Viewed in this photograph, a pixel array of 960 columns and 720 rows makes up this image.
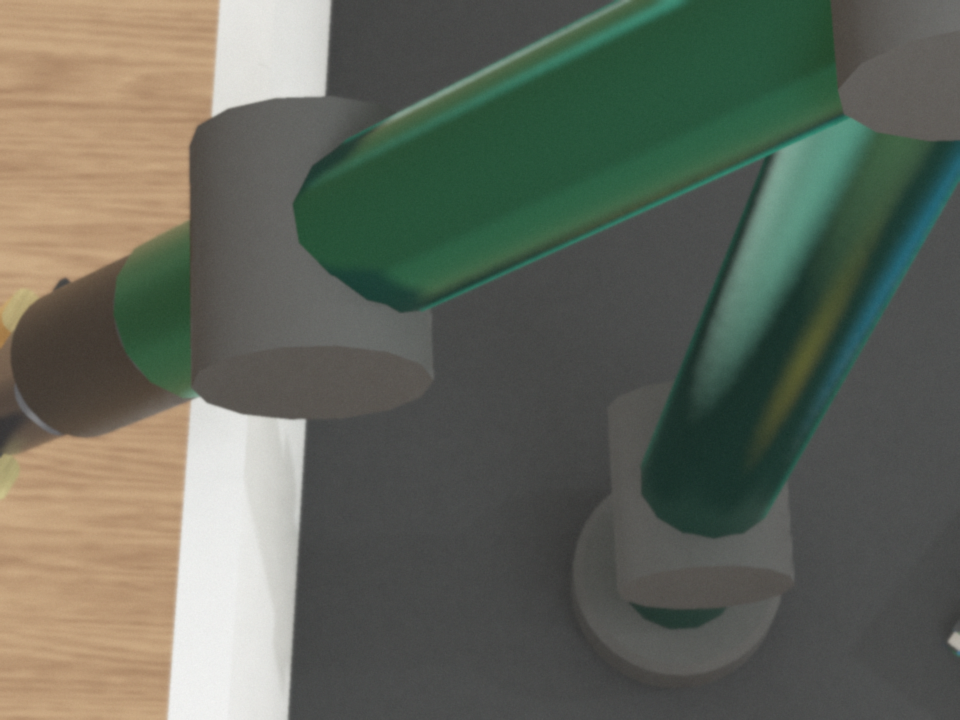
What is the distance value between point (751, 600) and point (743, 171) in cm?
27.4

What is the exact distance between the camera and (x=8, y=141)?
229.9cm

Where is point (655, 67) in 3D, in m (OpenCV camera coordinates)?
(0.045, -0.075, 0.783)

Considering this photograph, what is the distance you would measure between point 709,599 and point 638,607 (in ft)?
0.317

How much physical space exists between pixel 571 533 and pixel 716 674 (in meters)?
0.095

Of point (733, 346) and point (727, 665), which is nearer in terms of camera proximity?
point (733, 346)

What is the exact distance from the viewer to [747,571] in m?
1.190

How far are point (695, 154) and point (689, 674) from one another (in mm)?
569

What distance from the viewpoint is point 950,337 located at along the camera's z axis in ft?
4.629

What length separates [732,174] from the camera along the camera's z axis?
143.6cm

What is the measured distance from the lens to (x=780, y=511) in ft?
3.951

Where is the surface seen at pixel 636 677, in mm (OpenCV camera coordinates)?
(69, 141, 1350)

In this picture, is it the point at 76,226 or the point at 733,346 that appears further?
the point at 76,226

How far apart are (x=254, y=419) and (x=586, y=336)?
34.5 cm

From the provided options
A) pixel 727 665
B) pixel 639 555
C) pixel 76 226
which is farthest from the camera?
pixel 76 226

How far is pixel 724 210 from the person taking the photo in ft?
4.691

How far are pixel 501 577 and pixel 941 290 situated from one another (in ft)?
0.812

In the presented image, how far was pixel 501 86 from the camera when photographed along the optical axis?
0.823 m

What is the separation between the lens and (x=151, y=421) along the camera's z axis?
7.317ft

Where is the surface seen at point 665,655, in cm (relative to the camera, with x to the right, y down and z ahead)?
(8.1, 12.9, 132.7)

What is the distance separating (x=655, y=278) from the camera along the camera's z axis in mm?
1419

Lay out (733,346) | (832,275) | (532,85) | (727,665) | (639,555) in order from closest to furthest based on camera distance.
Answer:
(532,85) → (832,275) → (733,346) → (639,555) → (727,665)
